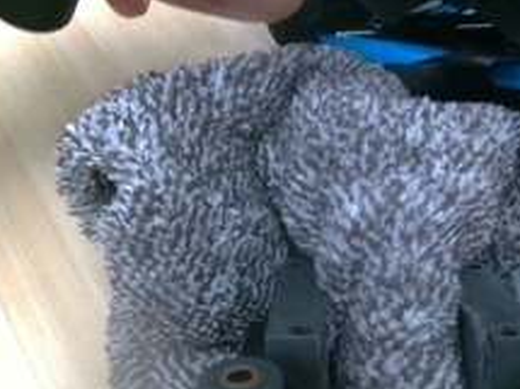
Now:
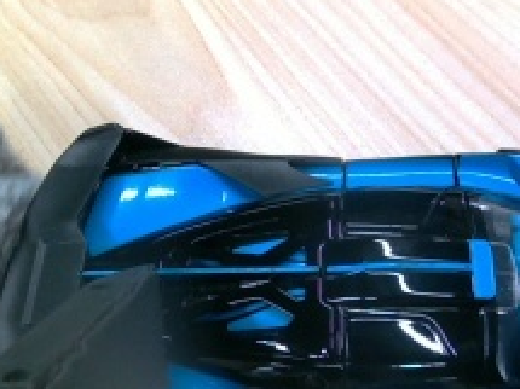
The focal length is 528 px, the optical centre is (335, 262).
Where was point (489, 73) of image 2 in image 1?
out of view
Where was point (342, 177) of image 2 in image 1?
out of view
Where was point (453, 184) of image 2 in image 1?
out of view
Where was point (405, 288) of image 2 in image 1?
out of view
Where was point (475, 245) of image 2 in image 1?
out of view
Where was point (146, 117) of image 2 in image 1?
out of view
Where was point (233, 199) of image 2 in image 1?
out of view
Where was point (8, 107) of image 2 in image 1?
out of view
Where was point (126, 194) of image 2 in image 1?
out of view
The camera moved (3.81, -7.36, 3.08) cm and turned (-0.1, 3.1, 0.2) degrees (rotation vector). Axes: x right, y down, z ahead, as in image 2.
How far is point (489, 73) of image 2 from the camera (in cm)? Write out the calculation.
Same point in image 1: out of view, so can't triangulate
Depth by eye ~ 15.6 cm
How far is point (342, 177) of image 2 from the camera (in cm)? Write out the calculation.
Same point in image 1: out of view, so can't triangulate
Depth by eye ~ 11.4 cm
